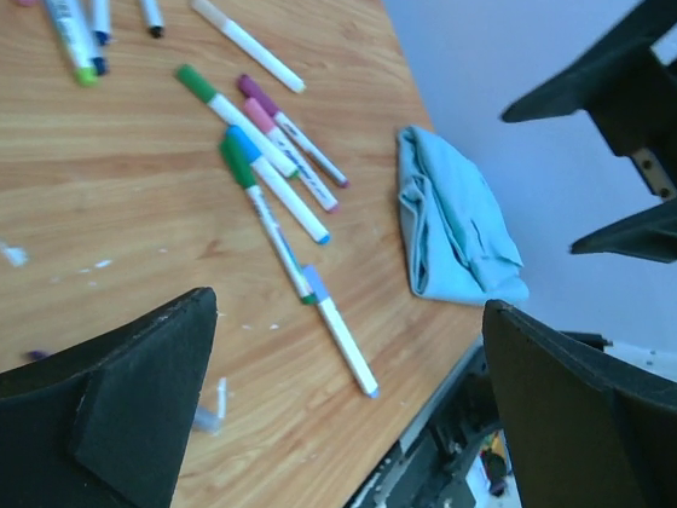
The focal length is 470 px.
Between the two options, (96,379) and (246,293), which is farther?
(246,293)

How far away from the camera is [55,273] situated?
23.6 cm

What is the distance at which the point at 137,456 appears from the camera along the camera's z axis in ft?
0.32

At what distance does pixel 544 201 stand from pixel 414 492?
20.09 inches

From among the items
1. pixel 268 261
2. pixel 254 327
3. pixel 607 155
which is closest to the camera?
pixel 254 327

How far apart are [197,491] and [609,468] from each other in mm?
240

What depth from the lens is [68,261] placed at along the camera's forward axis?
0.24m

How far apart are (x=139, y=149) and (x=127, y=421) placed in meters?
0.24

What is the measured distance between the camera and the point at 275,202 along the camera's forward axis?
0.38m

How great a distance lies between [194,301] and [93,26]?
0.813ft

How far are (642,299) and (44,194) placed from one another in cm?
76.5

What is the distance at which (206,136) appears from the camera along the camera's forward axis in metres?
0.35

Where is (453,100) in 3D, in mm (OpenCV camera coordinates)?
(191, -253, 772)

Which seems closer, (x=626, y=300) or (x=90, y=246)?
(x=90, y=246)

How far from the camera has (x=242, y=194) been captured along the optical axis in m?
0.36

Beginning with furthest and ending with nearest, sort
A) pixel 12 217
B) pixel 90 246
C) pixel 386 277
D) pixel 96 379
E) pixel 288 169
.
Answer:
pixel 386 277 → pixel 288 169 → pixel 90 246 → pixel 12 217 → pixel 96 379

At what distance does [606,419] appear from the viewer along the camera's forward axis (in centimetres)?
7.5

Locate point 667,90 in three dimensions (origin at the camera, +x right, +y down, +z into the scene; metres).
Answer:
(0.183, -0.091, 0.254)

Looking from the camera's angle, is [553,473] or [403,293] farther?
[403,293]

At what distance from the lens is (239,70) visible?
40.0 centimetres

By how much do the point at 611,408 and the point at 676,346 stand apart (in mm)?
773

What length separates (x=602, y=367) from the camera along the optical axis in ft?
0.29

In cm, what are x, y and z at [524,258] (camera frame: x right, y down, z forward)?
(30.8, 0.7, 77.4)
